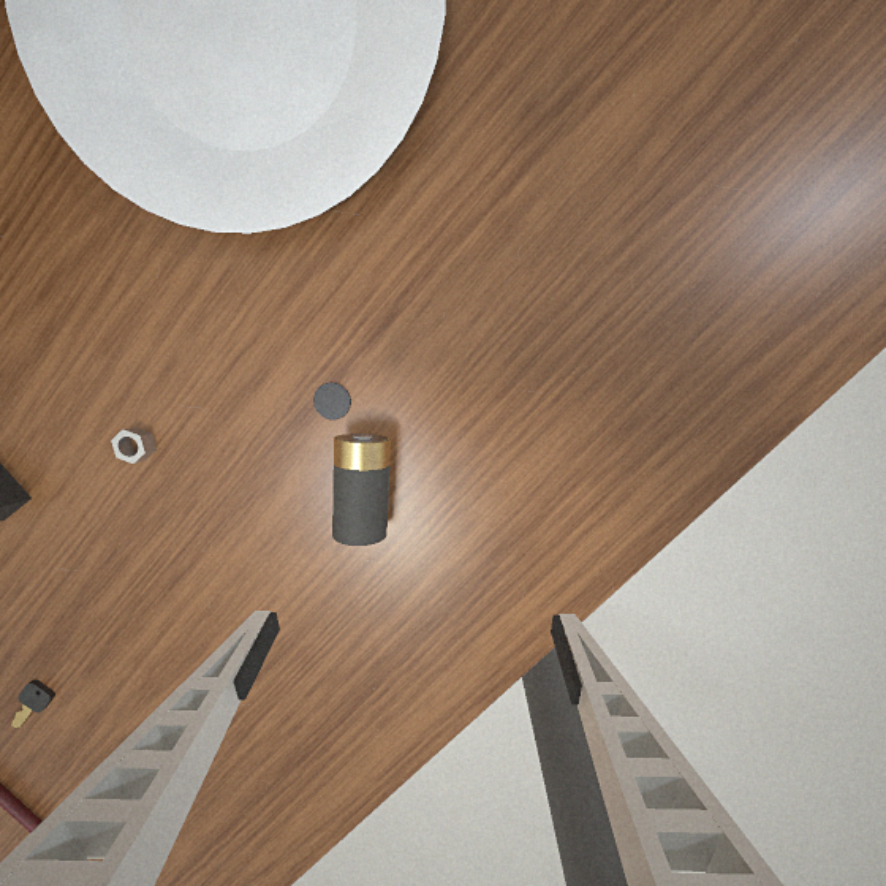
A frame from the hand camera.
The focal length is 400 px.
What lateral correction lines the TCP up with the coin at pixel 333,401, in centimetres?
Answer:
left by 6.3 cm
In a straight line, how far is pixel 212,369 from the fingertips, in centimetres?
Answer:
21.4 cm
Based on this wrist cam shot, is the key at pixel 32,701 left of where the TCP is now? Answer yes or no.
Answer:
yes
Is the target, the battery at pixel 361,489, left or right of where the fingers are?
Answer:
left
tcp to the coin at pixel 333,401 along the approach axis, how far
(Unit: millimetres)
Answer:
151 mm
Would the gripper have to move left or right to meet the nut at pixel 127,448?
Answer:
left
